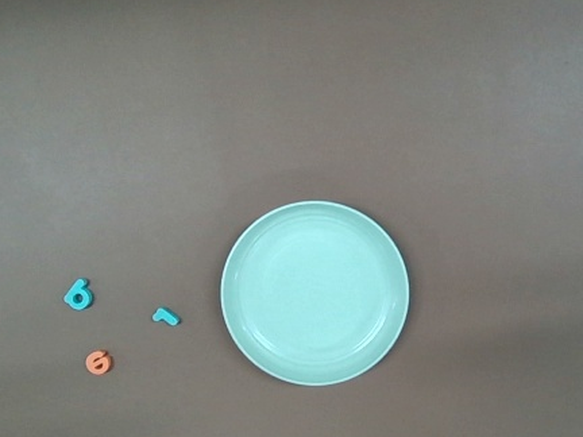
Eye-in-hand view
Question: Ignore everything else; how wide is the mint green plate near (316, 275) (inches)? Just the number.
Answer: 7.8

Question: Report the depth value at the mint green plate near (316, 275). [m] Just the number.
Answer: 0.573

